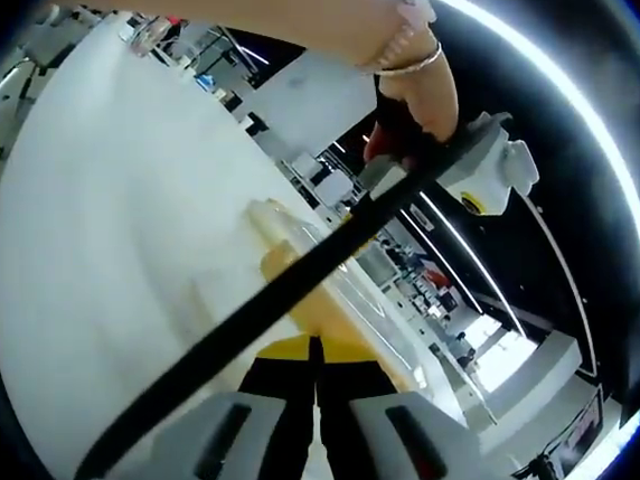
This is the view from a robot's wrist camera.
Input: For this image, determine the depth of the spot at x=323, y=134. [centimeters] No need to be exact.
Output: ~324 centimeters
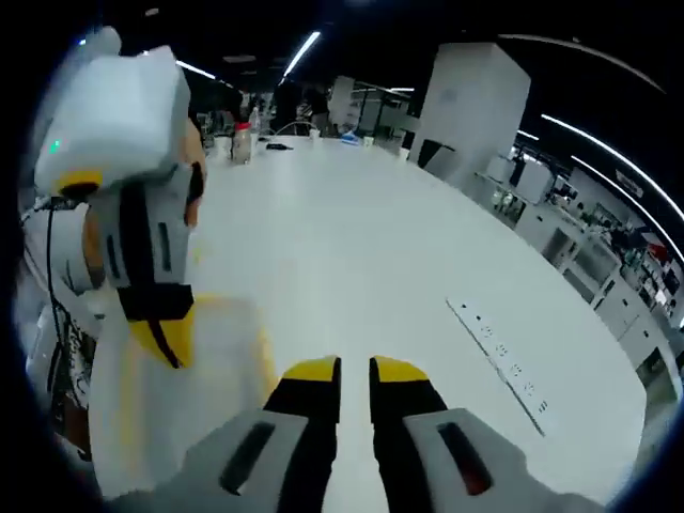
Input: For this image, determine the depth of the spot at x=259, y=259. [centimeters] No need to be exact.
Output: ~36 centimeters
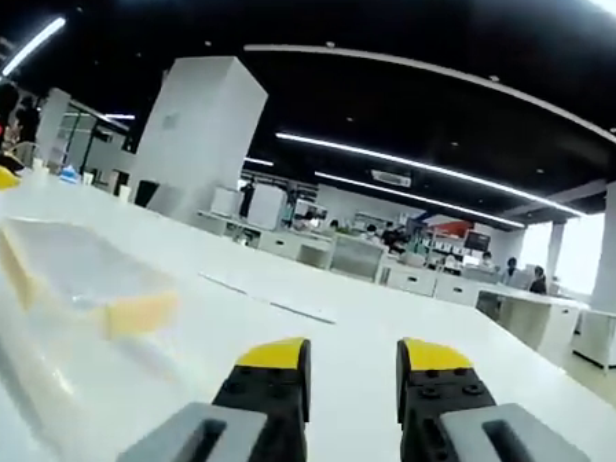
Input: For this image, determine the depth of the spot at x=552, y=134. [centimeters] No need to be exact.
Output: ~231 centimeters
